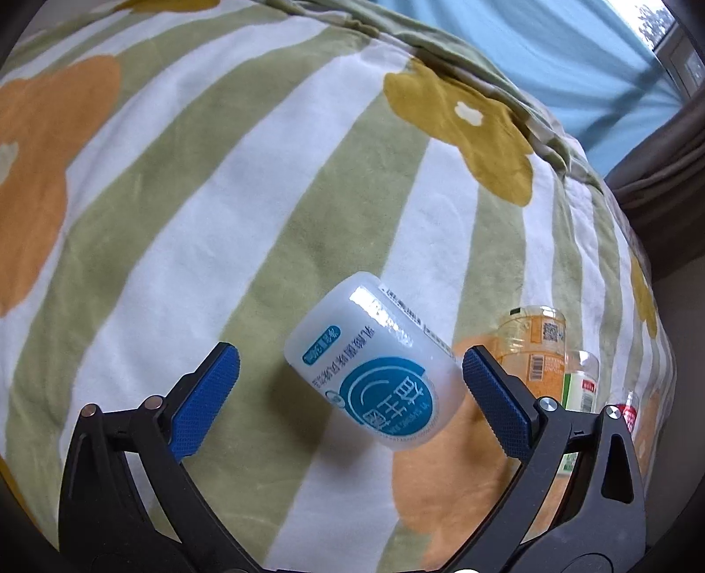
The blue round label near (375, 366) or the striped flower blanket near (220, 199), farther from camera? the striped flower blanket
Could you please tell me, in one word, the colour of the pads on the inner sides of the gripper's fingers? Blue
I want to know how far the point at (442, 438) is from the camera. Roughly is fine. 15 cm
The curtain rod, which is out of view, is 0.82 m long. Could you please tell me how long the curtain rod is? The curtain rod is 0.82 m long.
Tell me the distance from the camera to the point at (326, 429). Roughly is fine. 13 cm
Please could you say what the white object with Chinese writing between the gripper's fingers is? A small plastic drink bottle
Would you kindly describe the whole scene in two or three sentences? A black gripper with blue pads is open around a white bottle with a round blue label and Chinese writing. The bottle is on a green and white striped fabric with large orange and mustard flowers, and a few more bottles are to the right. Light blue fabric and part of a window can be seen at the top right.
